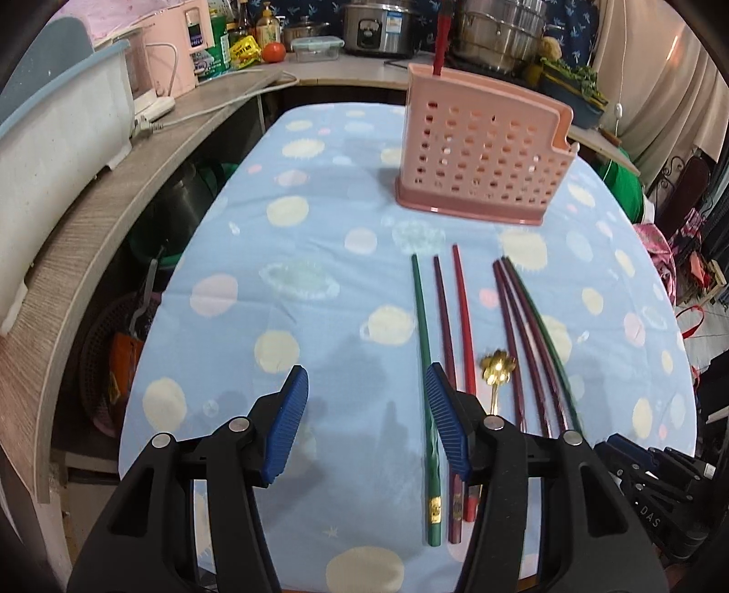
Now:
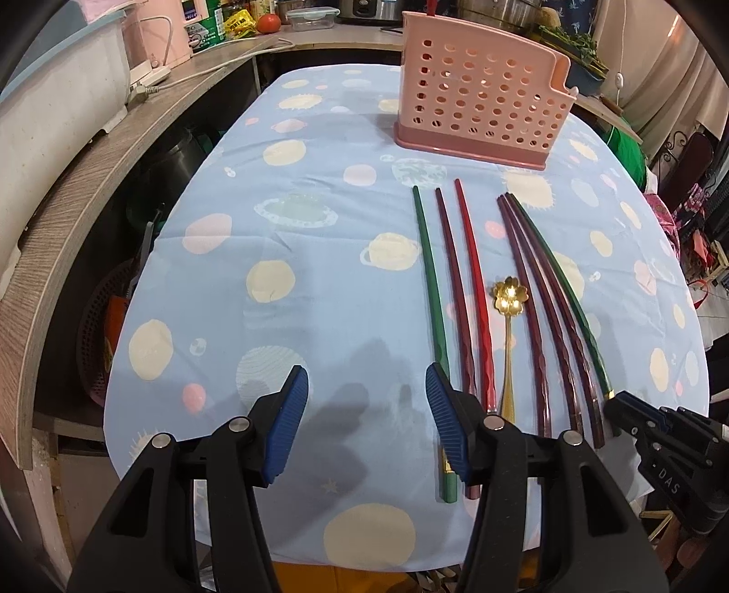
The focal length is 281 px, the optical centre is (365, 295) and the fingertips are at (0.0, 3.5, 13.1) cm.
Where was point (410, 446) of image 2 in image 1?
[401, 500]
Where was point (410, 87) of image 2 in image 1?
[413, 150]
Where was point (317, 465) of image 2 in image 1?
[319, 513]
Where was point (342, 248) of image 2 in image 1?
[344, 321]
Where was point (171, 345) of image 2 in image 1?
[185, 405]
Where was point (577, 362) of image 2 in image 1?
[559, 425]
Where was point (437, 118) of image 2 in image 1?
[438, 180]
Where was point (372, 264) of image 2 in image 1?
[371, 339]
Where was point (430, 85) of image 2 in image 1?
[433, 148]
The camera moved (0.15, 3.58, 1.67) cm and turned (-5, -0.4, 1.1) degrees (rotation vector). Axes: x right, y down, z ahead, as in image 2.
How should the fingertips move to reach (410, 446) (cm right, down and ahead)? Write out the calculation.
Same point in image 1: (401, 500)
Lens distortion: too large to triangulate
Depth ≈ 14.2 cm
Right of the camera ≈ 2.6 cm
Down from the camera ≈ 8.5 cm
From the fingertips = (right, down, depth) - fingertips = (2.6, 8.5, 14.2) - (0.0, 3.5, 13.1) = (2.6, 5.0, 1.1) cm
If I closed now, would that point be between the fingertips? no
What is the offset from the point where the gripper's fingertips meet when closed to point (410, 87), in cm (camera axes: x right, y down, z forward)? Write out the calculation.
Same point in image 1: (413, 150)
Lens distortion: too large to triangulate
Depth ≈ 20.5 cm
Right of the camera ≈ 4.2 cm
Down from the camera ≈ -19.2 cm
From the fingertips = (right, down, depth) - fingertips = (4.2, -19.2, 20.5) - (0.0, 3.5, 13.1) = (4.2, -22.7, 7.4) cm
If I closed now, would that point be between the fingertips? no
